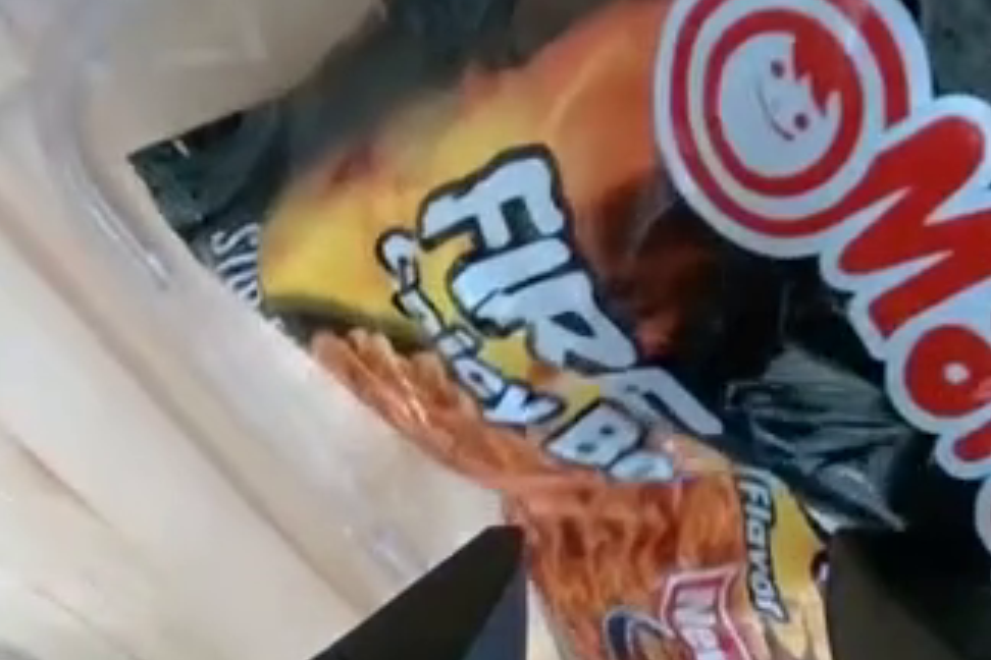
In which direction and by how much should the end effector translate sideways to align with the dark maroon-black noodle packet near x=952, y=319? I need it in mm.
21 millimetres to the right
